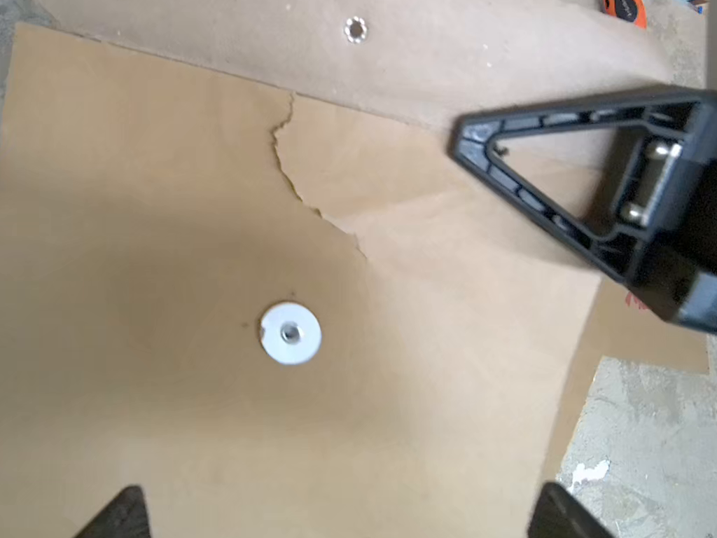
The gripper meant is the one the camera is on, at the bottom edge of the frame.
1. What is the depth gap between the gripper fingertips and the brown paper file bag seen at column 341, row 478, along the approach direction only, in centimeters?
6.4 cm.
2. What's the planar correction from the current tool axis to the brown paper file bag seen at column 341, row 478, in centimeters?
Left: 0.3 cm / down: 7.2 cm.
